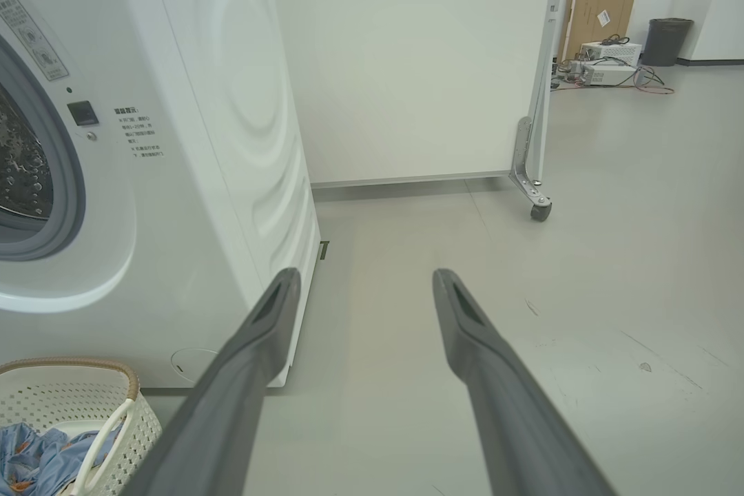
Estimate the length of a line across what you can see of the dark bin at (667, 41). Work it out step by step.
Actual span ≈ 21.4 cm
Edge pixels: (648, 38), (682, 45)
Apparent span = √((682 − 648)² + (45 − 38)²) = 35 px
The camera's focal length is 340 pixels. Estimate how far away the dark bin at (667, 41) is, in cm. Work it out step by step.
Depth = focal length × actual span / apparent span = 340 × 21.4 / 35 = 207.9 cm
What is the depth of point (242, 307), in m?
0.441
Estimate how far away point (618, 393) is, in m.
0.509
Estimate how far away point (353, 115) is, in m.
0.908
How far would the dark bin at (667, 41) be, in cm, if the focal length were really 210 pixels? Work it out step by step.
Depth = focal length × actual span / apparent span = 210 × 21.4 / 35 = 128.4 cm
